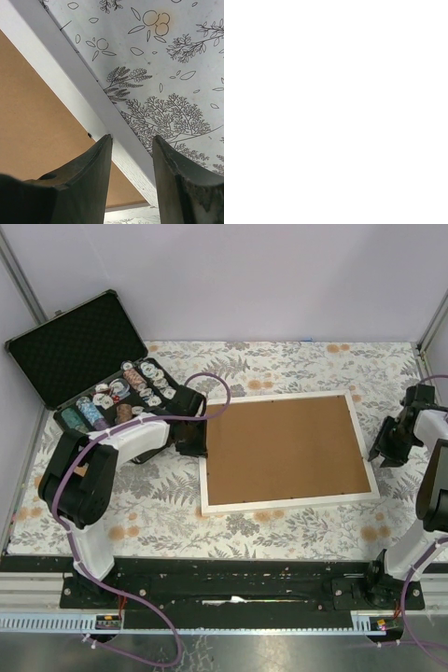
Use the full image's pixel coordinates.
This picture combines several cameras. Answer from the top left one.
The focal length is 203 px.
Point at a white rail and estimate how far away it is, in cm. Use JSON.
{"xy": [49, 61], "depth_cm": 12.7}
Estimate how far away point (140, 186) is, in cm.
18.2
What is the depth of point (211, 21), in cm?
11.8
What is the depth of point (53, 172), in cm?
8.1
